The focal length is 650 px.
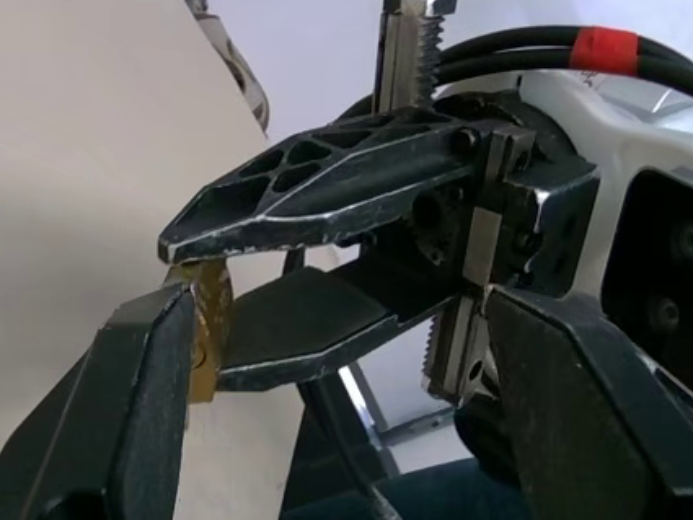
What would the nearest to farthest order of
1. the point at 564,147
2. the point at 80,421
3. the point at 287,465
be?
the point at 80,421 → the point at 564,147 → the point at 287,465

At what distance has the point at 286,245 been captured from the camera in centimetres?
11.4

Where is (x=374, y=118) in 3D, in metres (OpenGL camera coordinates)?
(0.006, 0.032, -0.147)

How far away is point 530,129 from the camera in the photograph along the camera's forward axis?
153mm

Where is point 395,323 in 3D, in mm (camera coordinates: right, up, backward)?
(11, -14, -146)

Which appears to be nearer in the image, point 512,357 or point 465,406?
point 512,357

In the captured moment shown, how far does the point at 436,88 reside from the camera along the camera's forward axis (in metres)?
0.174

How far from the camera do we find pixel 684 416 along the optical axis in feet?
0.231

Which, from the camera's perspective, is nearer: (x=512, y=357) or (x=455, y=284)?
(x=512, y=357)

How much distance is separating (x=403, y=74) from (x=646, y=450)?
0.111m

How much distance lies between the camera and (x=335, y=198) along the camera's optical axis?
0.389ft

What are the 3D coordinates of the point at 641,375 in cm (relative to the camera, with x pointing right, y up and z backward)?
(3.3, -1.3, -7.5)

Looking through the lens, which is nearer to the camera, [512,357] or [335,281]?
[512,357]

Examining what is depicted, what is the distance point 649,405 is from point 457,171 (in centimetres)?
7.9

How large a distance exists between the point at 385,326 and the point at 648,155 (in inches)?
2.58

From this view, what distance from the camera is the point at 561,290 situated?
154 millimetres

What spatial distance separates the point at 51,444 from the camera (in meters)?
0.063

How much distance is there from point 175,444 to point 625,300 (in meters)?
0.105

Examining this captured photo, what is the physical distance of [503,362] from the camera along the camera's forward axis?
0.334 ft

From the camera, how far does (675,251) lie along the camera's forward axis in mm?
135

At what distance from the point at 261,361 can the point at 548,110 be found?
9.2 centimetres

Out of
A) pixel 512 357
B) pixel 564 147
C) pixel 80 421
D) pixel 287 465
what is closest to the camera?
pixel 80 421

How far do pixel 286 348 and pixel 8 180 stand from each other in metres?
0.213
